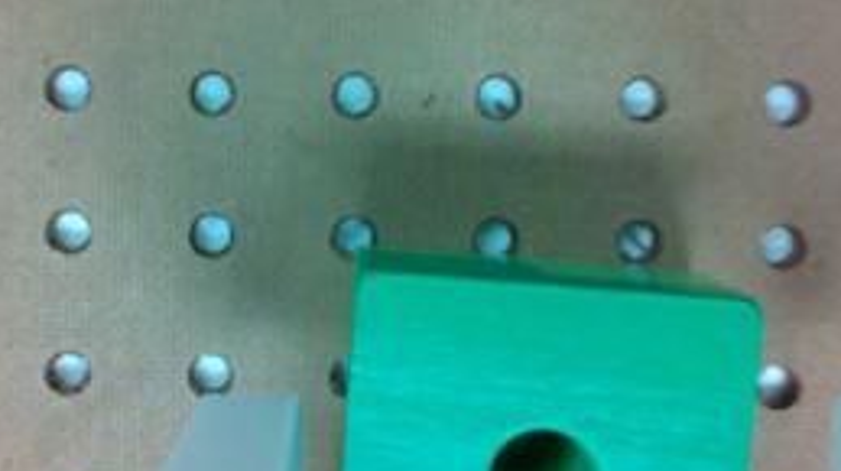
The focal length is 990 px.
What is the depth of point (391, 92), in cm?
17.5
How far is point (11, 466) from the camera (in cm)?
17.8
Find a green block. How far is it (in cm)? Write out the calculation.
Position in the image: (550, 410)
Edge pixels: (350, 405), (752, 430)
Apparent size = √((752 − 350)² + (430 − 405)²) = 403 px
Physical size ≈ 5.8 cm
Depth = focal length × physical size ÷ apparent size = 990 × 5.8 ÷ 403 = 14.2 cm
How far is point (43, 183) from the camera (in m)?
0.175
